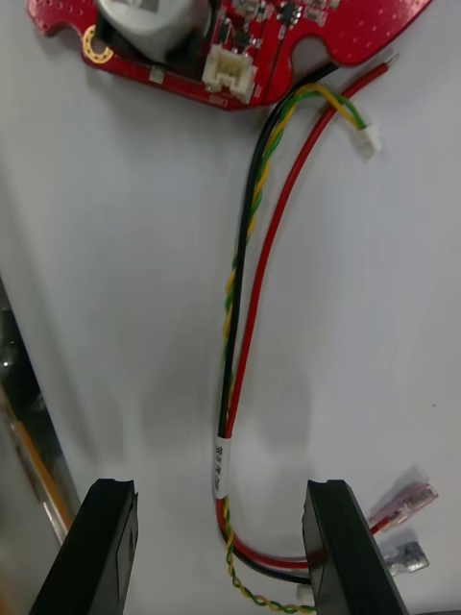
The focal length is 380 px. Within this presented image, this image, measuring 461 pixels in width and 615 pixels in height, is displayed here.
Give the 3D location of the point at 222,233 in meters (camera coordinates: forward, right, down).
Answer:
(0.092, 0.000, -0.018)

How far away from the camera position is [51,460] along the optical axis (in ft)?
0.37

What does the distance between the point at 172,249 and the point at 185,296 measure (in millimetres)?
13

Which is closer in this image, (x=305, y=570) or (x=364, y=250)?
(x=364, y=250)

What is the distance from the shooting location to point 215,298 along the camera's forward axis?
0.10m

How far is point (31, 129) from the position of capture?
0.08 m

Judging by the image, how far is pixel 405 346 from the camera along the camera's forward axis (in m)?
0.10

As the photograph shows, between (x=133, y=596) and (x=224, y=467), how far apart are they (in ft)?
0.23

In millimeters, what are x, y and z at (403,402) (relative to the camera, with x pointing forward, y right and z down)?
(111, 54, 28)

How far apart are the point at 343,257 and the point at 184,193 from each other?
4.2cm

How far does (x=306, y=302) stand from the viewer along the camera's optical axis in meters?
0.10

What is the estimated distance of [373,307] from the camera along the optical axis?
100 millimetres

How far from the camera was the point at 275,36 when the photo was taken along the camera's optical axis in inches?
2.64

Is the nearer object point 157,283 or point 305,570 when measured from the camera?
point 157,283

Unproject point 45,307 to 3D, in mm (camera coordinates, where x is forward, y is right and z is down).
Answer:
(97, -46, 0)

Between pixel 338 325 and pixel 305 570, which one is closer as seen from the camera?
pixel 338 325

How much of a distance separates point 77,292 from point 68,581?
6.1 centimetres

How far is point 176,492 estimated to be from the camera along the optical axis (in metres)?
0.12

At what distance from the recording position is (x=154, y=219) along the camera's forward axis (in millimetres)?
90

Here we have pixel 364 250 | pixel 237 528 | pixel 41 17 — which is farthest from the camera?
pixel 237 528

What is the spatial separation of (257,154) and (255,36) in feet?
0.07

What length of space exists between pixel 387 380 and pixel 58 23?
0.11 meters

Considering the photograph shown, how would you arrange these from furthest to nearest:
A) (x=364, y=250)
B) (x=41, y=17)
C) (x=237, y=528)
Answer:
(x=237, y=528)
(x=364, y=250)
(x=41, y=17)
